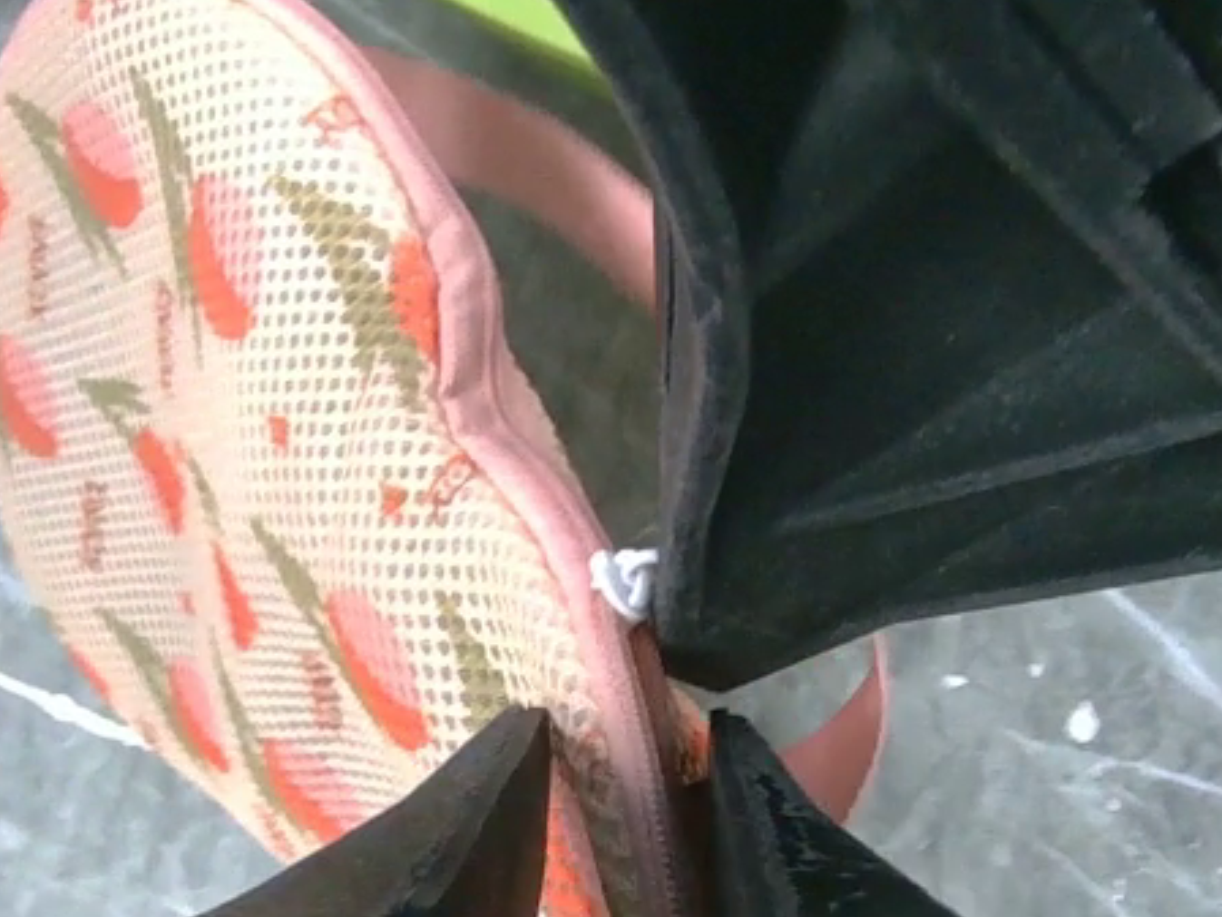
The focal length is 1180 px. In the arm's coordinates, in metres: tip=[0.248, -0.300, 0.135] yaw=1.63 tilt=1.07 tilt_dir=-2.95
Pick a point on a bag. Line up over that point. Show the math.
Bag: pixel (327, 578)
Going straight down, the gripper lands at: (626, 735)
Gap right in the picture: about -0.052 m
Gap up in the picture: about 0.024 m
Picture right, in the arm's axes = (cos(yaw), sin(yaw)) = (cos(1.63), sin(1.63)) = (-0.059, 0.998)
Picture up, in the arm's axes = (-sin(yaw), cos(yaw)) = (-0.998, -0.059)
Move = gap right * picture right + gap up * picture up = -0.052 * (-0.059, 0.998) + 0.024 * (-0.998, -0.059) = (-0.021, -0.053) m
Target = tip + move = (0.248, -0.300) + (-0.021, -0.053) = (0.227, -0.353) m
Length of the move = sqrt((-0.021)^2 + (-0.053)^2) = 0.057 m
Lined up before moving (within 0.02 m)? 0.057 >= 0.02, so no
